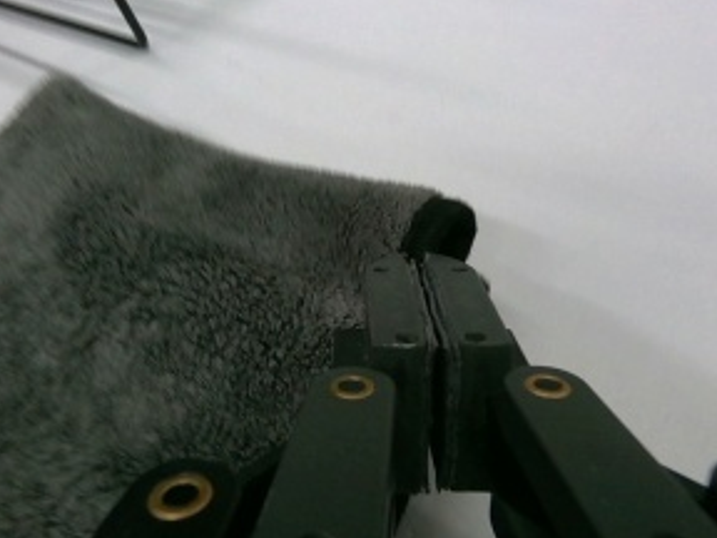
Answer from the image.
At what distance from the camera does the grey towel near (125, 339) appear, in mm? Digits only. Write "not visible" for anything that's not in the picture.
134
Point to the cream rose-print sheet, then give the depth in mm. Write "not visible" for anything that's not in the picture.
not visible
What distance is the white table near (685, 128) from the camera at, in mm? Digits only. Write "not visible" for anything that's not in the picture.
160
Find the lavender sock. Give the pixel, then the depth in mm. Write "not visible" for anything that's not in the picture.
not visible
